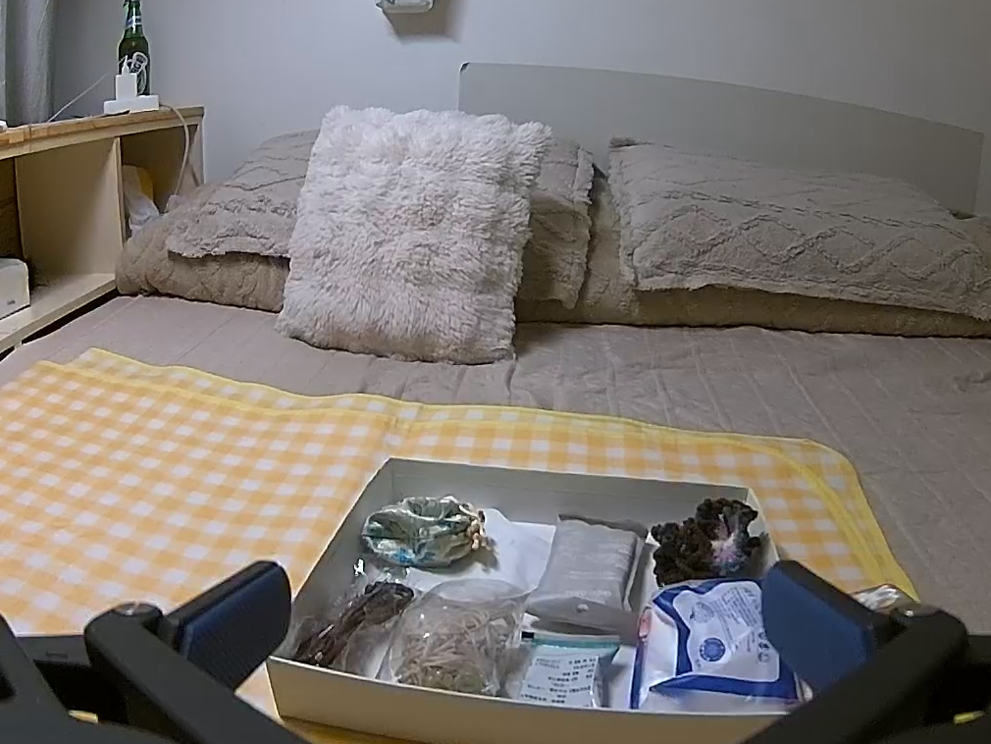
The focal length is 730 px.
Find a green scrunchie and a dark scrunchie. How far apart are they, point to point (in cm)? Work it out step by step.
Green scrunchie: at (423, 532), depth ~ 53.3 cm
Dark scrunchie: at (706, 535), depth ~ 52.8 cm
Offset in the image plane ~ 21.1 cm
Depth offset = 53.3 - 52.8 = 0.5 cm
Distance = sqrt(offset in the image plane**2 + depth offset**2) = sqrt(21.1**2 + 0.5**2) = 21.1 cm
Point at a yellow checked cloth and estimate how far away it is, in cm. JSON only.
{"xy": [143, 450], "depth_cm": 69.0}
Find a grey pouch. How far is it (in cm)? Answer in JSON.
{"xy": [585, 572], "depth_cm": 52.5}
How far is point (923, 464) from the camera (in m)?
0.738
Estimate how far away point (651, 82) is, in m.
1.358
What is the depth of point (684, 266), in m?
1.113
